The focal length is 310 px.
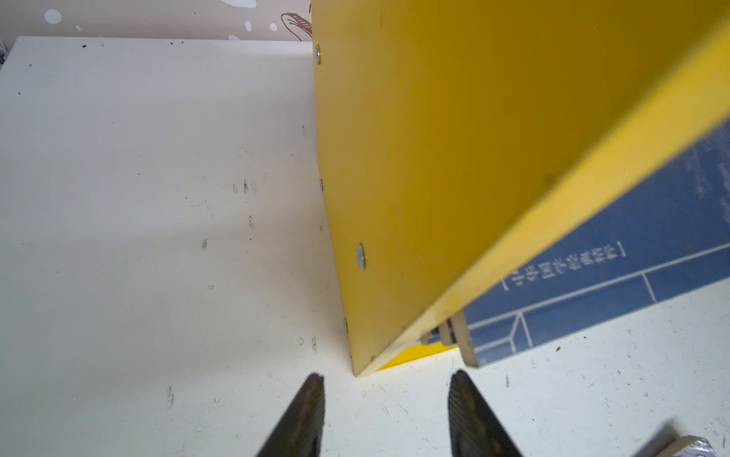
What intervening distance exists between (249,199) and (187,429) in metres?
0.17

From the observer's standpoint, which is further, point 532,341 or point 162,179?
point 162,179

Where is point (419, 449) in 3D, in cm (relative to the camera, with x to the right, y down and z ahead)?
(4.0, 14.6, 22.6)

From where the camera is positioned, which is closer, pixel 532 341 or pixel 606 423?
pixel 532 341

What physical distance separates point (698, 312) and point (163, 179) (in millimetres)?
540

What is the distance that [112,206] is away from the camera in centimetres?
28.3

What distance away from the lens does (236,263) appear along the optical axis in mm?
271

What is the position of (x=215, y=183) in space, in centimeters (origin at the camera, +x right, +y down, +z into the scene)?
(-14.1, -4.1, 30.2)

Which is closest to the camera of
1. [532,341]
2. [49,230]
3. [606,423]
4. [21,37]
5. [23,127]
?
[532,341]

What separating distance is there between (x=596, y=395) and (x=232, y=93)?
45.2cm

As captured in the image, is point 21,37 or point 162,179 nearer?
point 162,179

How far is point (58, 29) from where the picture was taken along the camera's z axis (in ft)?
1.21

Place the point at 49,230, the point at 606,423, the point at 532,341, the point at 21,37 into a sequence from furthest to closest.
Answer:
the point at 21,37, the point at 49,230, the point at 606,423, the point at 532,341

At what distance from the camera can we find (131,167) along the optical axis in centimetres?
30.0

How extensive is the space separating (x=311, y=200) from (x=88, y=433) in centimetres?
21.2

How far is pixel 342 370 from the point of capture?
0.24m

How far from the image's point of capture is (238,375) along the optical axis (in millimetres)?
236

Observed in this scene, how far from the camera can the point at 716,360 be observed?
273mm

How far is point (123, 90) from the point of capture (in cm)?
33.9

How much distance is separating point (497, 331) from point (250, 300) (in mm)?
219

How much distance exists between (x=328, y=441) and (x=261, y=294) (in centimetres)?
11.2

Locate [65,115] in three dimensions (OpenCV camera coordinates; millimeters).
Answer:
(-293, -105, 318)

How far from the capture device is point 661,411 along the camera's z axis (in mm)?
250
